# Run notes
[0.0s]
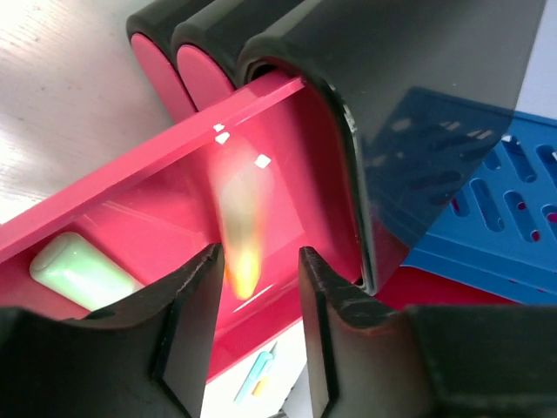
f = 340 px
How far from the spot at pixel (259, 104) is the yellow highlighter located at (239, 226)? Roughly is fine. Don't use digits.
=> seven centimetres
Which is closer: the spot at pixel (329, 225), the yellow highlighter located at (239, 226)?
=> the yellow highlighter located at (239, 226)
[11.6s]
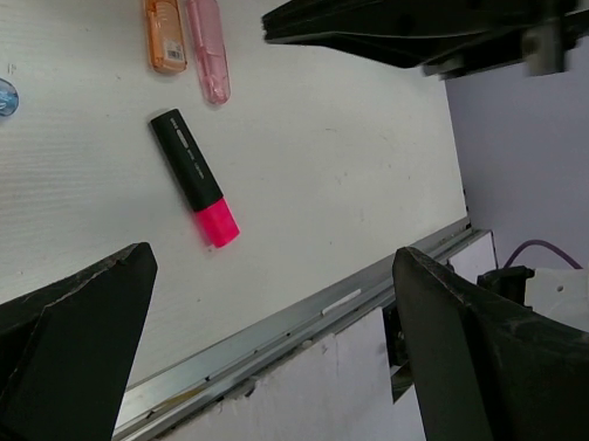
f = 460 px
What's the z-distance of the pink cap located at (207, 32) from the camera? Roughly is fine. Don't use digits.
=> thirty-five centimetres
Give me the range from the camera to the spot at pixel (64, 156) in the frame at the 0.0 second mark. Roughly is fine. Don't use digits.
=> twenty-three centimetres
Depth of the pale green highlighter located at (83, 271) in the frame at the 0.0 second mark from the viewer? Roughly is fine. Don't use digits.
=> fourteen centimetres
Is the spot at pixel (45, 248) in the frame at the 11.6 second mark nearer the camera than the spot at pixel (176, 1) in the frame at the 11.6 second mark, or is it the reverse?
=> the spot at pixel (45, 248) in the frame at the 11.6 second mark
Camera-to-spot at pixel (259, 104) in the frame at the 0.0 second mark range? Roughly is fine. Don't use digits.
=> thirteen centimetres
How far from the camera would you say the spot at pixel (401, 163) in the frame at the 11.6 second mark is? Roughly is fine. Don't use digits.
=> sixty centimetres
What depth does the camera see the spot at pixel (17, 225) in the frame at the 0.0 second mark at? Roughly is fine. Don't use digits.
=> twelve centimetres
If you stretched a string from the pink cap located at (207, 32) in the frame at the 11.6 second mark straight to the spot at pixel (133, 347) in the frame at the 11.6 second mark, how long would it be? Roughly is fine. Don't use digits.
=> twenty-eight centimetres
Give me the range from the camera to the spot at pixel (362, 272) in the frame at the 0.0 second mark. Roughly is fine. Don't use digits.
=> twenty centimetres
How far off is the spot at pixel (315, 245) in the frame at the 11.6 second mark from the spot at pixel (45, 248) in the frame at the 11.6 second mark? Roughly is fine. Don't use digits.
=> twenty-five centimetres
